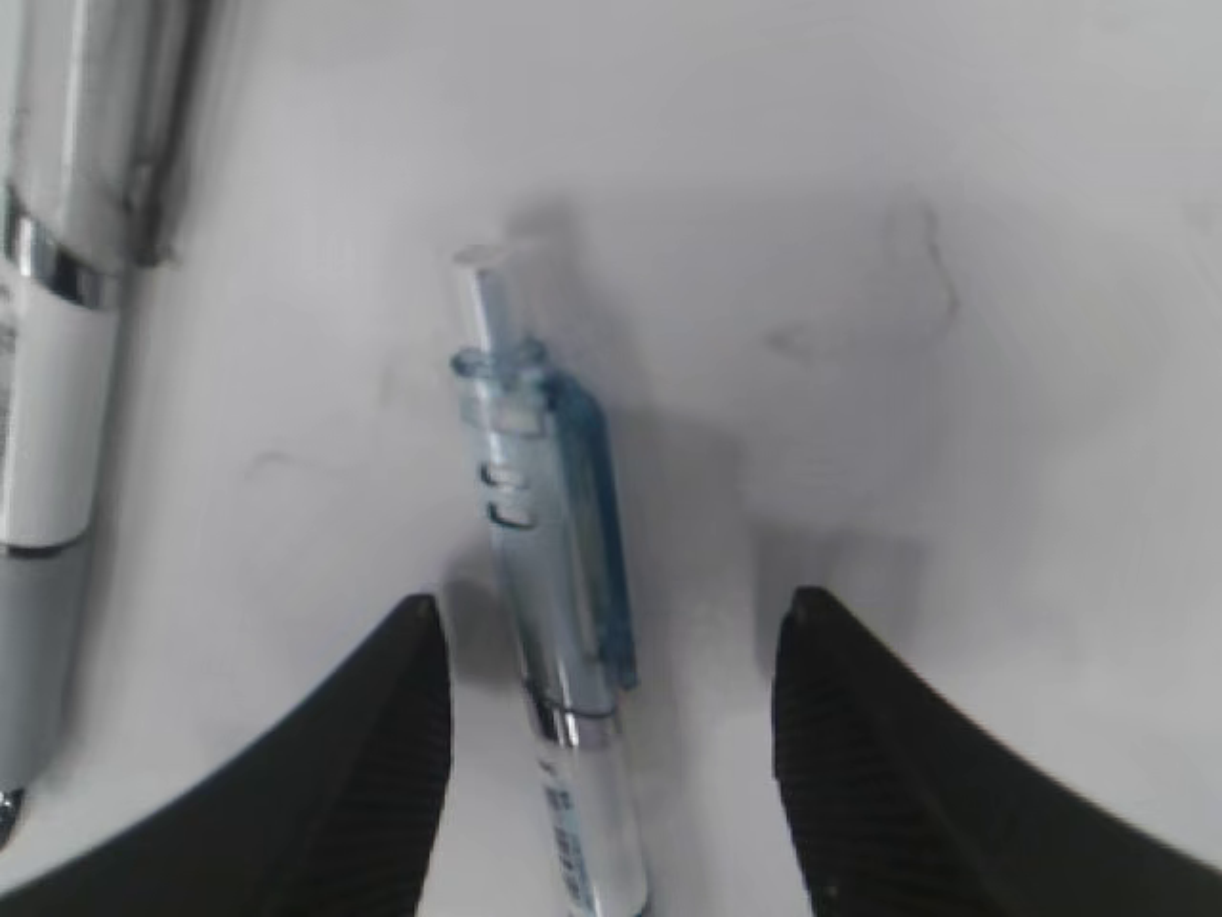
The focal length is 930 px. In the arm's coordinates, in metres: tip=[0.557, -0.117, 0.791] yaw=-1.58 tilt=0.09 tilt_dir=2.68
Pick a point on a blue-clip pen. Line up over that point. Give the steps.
Blue-clip pen: pixel (556, 633)
Going straight down, the gripper lands at: (606, 619)
Offset right in the picture ≈ -0.006 m
Offset up in the picture ≈ 0.004 m
Picture right, in the arm's axes = (cos(yaw), sin(yaw)) = (cos(-1.58), sin(-1.58)) = (-0.009, -1.000)
Picture up, in the arm's axes = (-sin(yaw), cos(yaw)) = (1.000, -0.009)
Move = offset right × picture right + offset up × picture up = -0.006 × (-0.009, -1.000) + 0.004 × (1.000, -0.009) = (0.004, 0.006) m
Target = tip + move = (0.557, -0.117) + (0.004, 0.006) = (0.561, -0.111) m
Length of the move = √(0.004² + 0.006²) = 0.007 m
Lined up to begin with (within 0.02 m)? 0.007 < 0.02, so yes
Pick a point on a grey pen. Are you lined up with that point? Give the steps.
Grey pen: pixel (58, 383)
Going straight down, the gripper lands at: (606, 619)
Offset right in the picture ≈ -0.057 m
Offset up in the picture ≈ 0.035 m
Picture right, in the arm's axes = (cos(yaw), sin(yaw)) = (cos(-1.58), sin(-1.58)) = (-0.009, -1.000)
Picture up, in the arm's axes = (-sin(yaw), cos(yaw)) = (1.000, -0.009)
Move = offset right × picture right + offset up × picture up = -0.057 × (-0.009, -1.000) + 0.035 × (1.000, -0.009) = (0.036, 0.057) m
Target = tip + move = (0.557, -0.117) + (0.036, 0.057) = (0.593, -0.060) m
Length of the move = √(0.036² + 0.057²) = 0.067 m
Lined up (within 0.02 m)? 0.067 ≥ 0.02, so no
